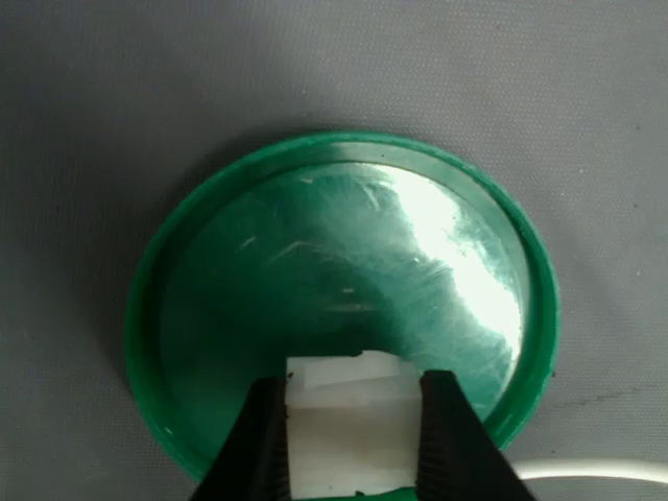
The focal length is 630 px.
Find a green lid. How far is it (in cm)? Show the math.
Location: (337, 242)
Endpoints: (125, 320), (553, 274)
Size in pixels = √((553 − 125)² + (320 − 274)²) = 430 px
Physical size ≈ 8.9 cm
Distance from the camera = focal length × physical size / size in pixels = 630 × 8.9 / 430 = 13.0 cm
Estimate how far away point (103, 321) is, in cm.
13.4
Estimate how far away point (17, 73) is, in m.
0.117
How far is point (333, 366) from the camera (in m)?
0.122
